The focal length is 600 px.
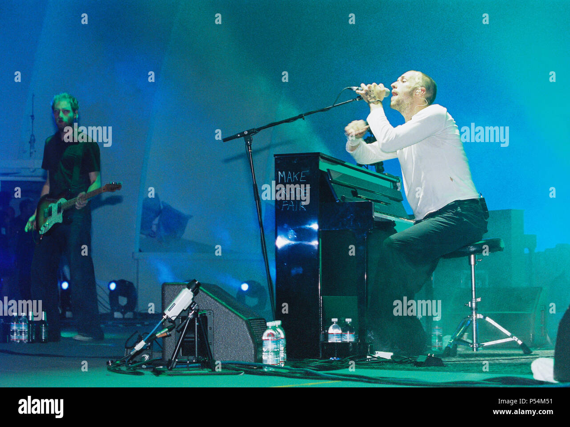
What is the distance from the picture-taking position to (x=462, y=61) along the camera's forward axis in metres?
6.53

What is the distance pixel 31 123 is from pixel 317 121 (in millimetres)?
3525

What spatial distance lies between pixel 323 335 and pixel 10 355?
2.06 metres

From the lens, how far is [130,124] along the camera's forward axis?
25.1ft

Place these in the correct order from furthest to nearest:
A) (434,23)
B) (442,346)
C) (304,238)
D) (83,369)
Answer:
(434,23)
(442,346)
(304,238)
(83,369)

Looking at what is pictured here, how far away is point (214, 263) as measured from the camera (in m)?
7.85

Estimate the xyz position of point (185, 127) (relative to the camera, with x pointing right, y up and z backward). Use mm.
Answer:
(-1296, 1123, -7736)

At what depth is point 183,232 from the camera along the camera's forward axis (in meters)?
7.95

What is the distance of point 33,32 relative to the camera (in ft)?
23.6

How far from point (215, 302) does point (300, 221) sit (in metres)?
0.84

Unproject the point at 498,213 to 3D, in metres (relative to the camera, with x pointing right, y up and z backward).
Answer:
(2.05, 0.00, -5.71)

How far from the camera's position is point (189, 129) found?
774 centimetres

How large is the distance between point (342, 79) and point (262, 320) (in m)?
4.42

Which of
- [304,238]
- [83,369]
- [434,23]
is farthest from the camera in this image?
[434,23]

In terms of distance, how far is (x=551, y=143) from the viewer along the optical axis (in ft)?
20.2

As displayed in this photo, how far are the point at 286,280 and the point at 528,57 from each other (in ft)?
13.5

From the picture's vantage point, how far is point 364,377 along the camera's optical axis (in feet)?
8.82

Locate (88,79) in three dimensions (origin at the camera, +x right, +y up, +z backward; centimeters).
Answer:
(-246, 169, -746)

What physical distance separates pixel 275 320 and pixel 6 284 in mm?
2903

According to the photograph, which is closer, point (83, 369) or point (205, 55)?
point (83, 369)

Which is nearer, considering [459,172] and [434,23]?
[459,172]

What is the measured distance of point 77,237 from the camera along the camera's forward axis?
4943 millimetres

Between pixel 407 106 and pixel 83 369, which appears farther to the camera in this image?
pixel 407 106
